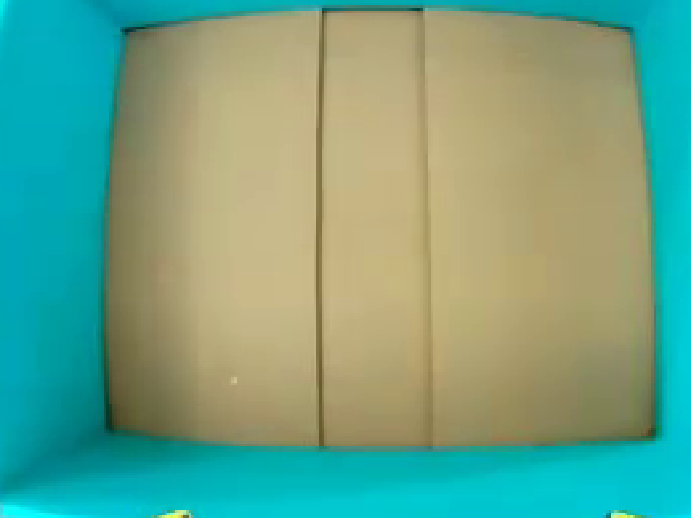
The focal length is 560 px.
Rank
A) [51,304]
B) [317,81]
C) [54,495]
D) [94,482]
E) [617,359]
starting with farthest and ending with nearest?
[317,81] → [617,359] → [51,304] → [94,482] → [54,495]

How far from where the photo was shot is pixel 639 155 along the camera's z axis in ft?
1.069

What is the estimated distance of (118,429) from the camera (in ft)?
1.122

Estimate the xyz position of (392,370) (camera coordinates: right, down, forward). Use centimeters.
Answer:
(2.7, 6.6, 32.8)

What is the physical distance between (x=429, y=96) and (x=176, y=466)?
0.264m

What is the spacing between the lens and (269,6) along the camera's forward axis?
0.347 meters

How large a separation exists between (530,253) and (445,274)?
0.054 m

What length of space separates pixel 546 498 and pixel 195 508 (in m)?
0.158

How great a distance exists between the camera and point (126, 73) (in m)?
0.362

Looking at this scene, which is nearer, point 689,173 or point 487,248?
point 689,173

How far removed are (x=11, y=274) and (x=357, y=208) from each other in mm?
201

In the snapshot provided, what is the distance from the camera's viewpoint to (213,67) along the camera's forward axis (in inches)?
13.94

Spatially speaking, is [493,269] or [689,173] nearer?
[689,173]

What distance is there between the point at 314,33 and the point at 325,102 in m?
0.051

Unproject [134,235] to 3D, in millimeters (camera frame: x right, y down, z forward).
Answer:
(-139, -17, 351)

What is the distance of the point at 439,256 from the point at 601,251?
102 mm

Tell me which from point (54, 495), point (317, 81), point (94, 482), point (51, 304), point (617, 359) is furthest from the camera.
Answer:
point (317, 81)

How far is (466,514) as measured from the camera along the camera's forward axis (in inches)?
8.47

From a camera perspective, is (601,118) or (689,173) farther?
(601,118)

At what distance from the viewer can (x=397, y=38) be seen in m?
0.345

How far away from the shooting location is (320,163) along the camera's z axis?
13.47 inches

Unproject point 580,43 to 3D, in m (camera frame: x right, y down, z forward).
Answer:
(0.153, -0.148, 0.334)

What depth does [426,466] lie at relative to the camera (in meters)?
0.289
